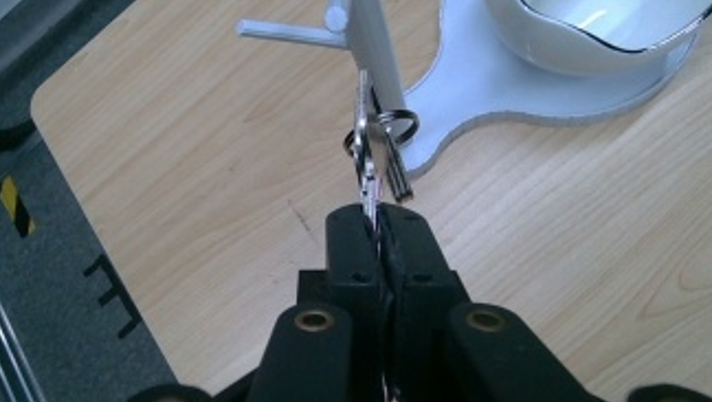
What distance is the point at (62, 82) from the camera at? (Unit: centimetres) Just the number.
44.0
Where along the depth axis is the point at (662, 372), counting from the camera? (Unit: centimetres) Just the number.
28.8
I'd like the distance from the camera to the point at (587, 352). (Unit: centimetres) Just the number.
29.8
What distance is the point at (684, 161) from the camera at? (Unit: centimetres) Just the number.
31.5
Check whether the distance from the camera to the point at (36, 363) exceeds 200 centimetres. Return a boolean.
false
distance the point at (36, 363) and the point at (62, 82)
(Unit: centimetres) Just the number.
93.7
